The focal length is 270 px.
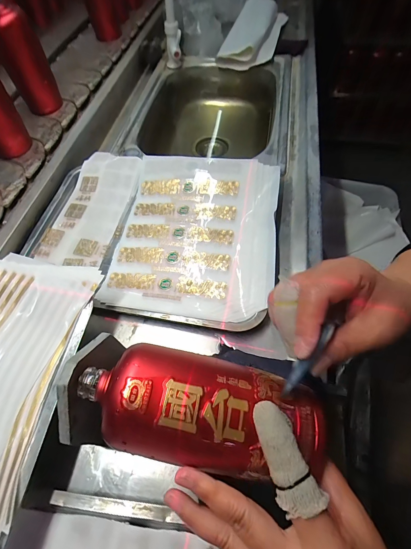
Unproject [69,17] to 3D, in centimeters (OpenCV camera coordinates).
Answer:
(-48.8, -91.4, 98.1)

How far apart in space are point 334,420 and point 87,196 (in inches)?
19.93

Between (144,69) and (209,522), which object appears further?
(144,69)

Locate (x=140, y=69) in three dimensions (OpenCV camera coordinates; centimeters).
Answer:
(-18.6, -57.9, 78.6)

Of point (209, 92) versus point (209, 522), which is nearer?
point (209, 522)

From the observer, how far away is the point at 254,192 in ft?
1.576

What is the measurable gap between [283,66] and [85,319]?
769mm

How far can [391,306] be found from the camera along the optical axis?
0.212m

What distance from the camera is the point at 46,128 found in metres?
0.579

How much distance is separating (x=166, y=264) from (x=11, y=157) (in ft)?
1.357

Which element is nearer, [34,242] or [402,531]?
[402,531]

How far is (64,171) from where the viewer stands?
523mm

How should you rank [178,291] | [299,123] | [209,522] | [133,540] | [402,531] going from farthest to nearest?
[299,123], [178,291], [133,540], [402,531], [209,522]

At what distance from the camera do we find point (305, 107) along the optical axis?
634 mm

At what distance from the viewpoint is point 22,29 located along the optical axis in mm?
503

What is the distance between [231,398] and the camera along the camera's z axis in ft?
0.655

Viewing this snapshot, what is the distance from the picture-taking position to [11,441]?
0.832 feet

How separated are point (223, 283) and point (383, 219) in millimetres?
938

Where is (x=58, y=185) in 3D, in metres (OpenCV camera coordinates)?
(-0.282, -0.170, 0.516)

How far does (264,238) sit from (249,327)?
153 mm

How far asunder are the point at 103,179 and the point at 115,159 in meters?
0.051

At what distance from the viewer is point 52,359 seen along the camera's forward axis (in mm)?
294

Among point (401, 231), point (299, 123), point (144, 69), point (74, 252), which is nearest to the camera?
point (74, 252)
